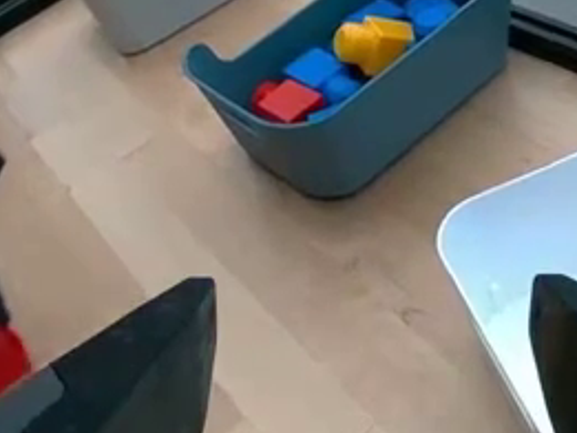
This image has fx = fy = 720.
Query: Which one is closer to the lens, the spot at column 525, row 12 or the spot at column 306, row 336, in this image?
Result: the spot at column 306, row 336
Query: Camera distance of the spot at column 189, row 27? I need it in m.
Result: 0.643 m
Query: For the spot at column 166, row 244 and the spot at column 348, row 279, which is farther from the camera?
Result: the spot at column 166, row 244
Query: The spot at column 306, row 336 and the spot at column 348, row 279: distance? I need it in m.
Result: 0.041 m
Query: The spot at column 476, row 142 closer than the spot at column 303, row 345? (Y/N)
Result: N
